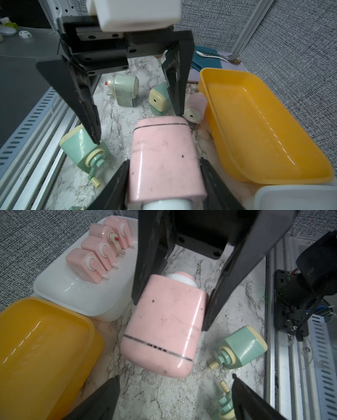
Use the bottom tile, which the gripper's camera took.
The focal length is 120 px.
Q: Say the depth of the sharpener @ (164,328). Tell me briefly.
A: It's 81 millimetres away.
Q: sideways move needed to align with the sharpener @ (164,328)? Tell me briefly.
A: That's 5 millimetres to the left.
